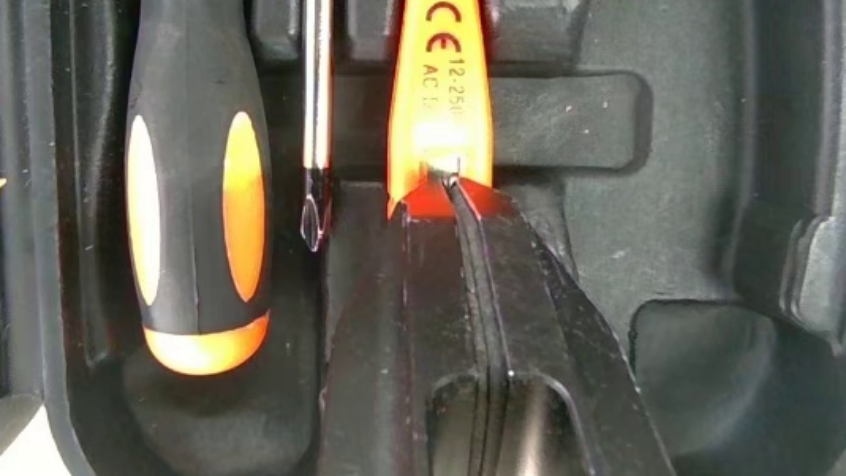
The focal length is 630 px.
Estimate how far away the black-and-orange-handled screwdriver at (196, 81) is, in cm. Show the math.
True span ≈ 1.9 cm
Edges: (132, 81), (258, 81)
Span in pixels = 258 − 132 = 126 px
Distance from the camera = focal length × true span / span in pixels = 630 × 1.9 / 126 = 9.5 cm
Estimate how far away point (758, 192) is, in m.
0.12
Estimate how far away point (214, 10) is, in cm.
9.9
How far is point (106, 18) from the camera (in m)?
0.10
